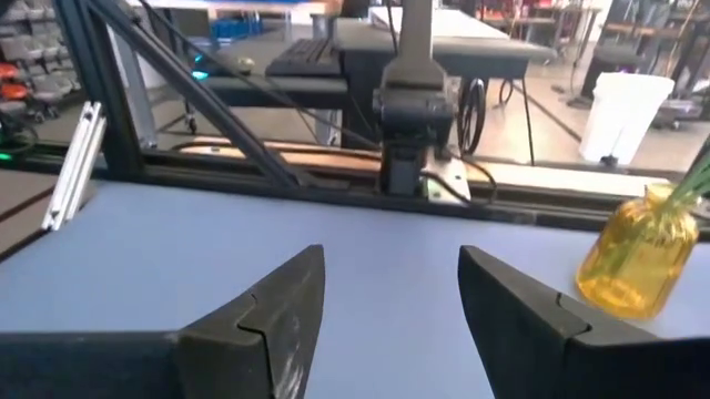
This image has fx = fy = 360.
If the gripper moves 95 mm in the direction it points, is it still short of the vase, or not? yes
If the gripper were to line up with the vase, would it shift left or right? That's right.
For pointing straight at the vase, is the needed shift up or down in the camera frame? Down from the camera's view.
